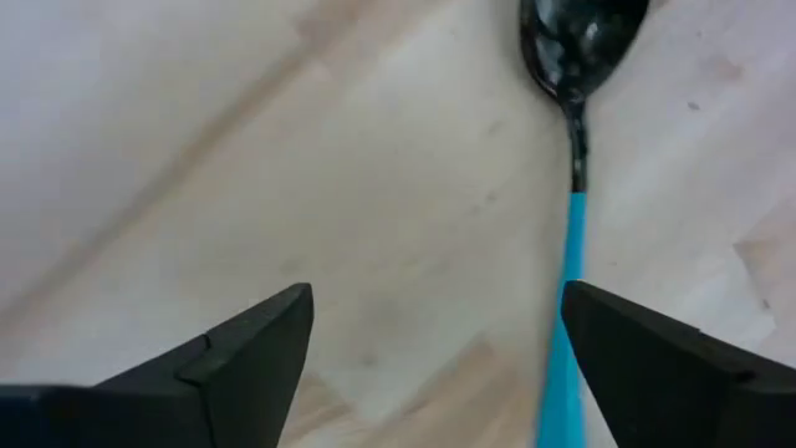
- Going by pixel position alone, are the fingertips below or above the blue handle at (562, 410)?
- Above.
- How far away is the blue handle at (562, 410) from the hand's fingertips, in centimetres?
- About 7.6 centimetres.
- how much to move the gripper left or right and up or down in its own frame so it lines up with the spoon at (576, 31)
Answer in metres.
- Right by 0.040 metres, up by 0.069 metres.
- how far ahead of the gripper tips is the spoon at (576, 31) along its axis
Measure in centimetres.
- About 3.0 centimetres.
